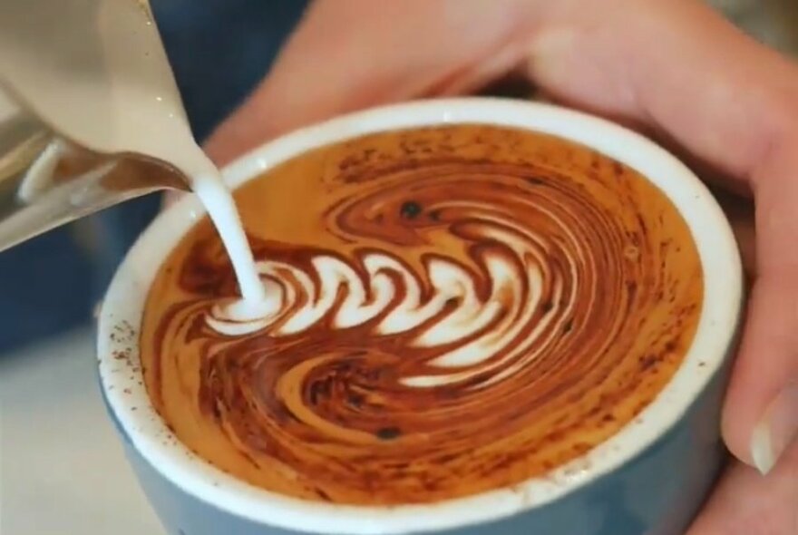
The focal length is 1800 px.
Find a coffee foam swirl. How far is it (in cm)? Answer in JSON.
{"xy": [431, 323], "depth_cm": 26.6}
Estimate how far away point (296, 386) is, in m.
0.258
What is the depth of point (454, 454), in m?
0.240
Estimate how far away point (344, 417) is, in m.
0.251
